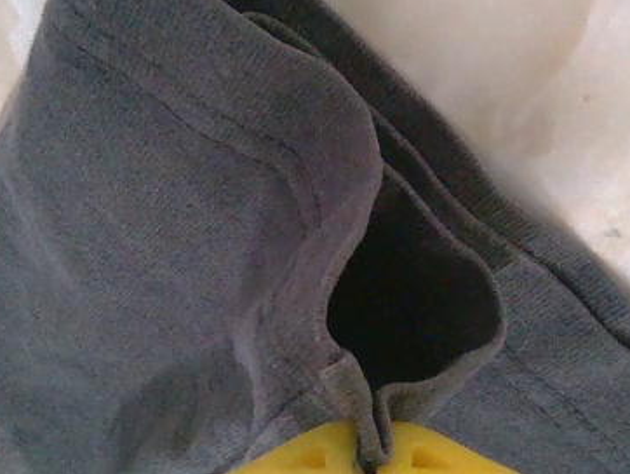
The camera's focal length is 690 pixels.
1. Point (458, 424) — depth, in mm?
~127 millimetres
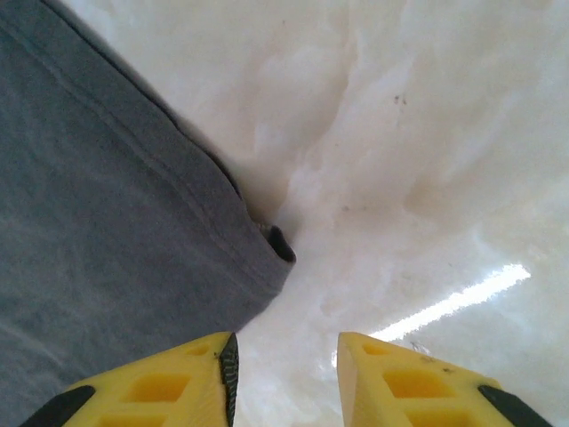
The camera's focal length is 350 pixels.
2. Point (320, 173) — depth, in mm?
~122 millimetres
